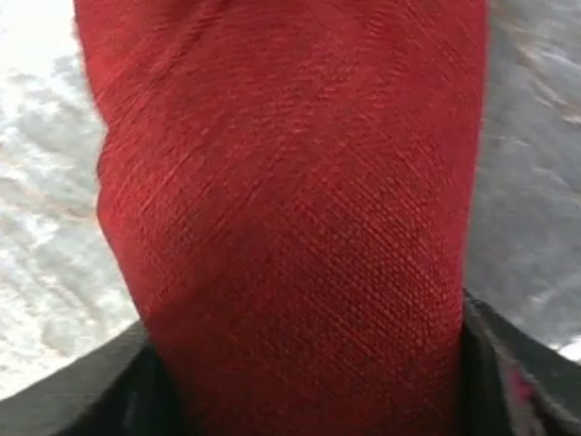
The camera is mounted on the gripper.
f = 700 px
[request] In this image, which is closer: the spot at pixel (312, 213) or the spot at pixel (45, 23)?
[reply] the spot at pixel (312, 213)
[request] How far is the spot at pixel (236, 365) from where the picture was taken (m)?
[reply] ~0.111 m
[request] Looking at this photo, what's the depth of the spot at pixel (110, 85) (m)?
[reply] ~0.115 m
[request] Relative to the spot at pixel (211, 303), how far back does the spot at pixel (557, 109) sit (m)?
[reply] ~0.024 m
